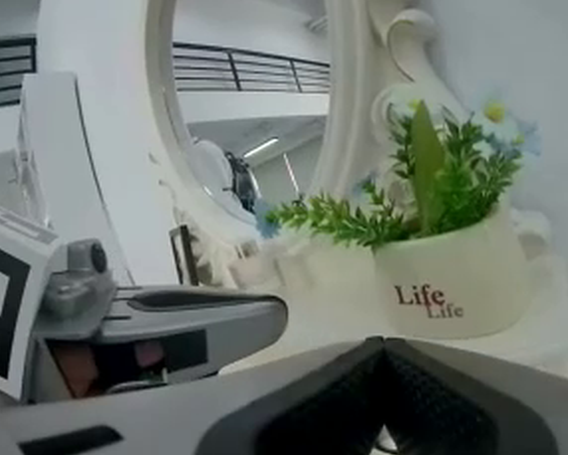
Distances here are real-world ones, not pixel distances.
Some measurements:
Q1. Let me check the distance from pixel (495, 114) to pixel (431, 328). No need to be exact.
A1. 0.15 m

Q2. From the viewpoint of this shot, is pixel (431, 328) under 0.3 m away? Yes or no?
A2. yes

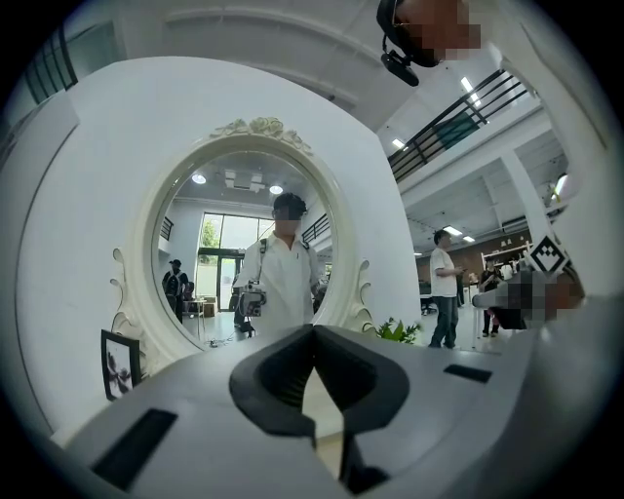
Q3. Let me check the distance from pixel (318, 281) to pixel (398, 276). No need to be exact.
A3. 0.36 m

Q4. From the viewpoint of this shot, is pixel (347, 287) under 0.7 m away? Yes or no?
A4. yes

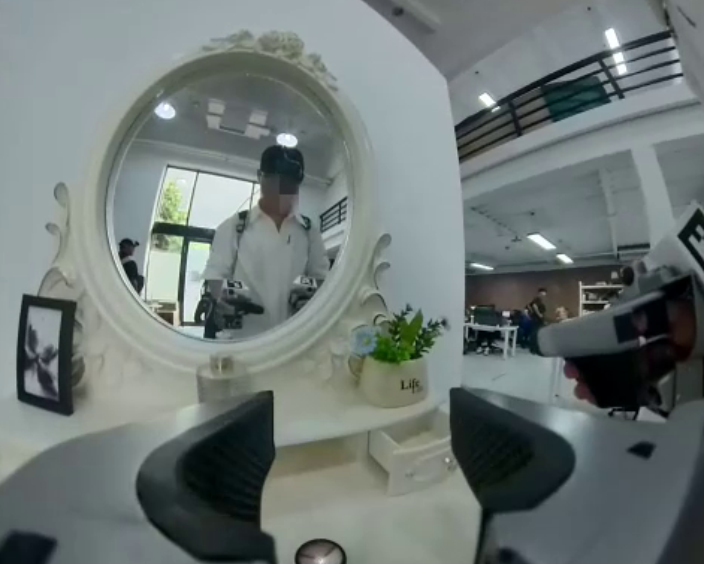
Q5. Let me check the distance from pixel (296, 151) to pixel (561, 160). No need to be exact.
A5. 2.71 m

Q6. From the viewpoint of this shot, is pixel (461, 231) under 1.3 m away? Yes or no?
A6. yes

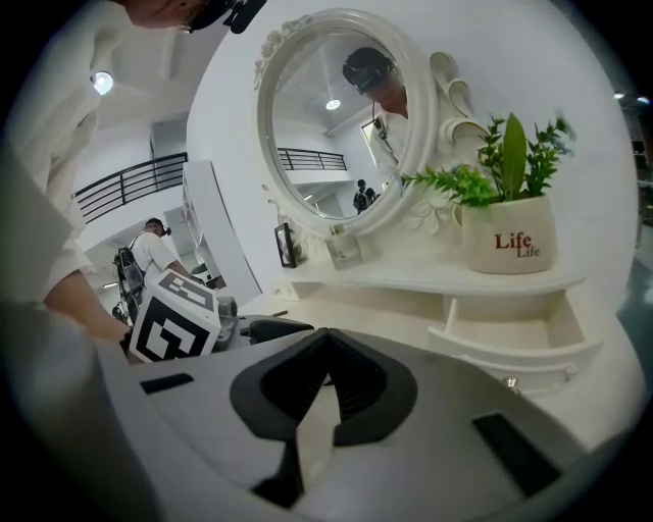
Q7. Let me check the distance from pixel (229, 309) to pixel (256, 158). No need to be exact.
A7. 0.56 m

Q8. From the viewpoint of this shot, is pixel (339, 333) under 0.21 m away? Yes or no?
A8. yes

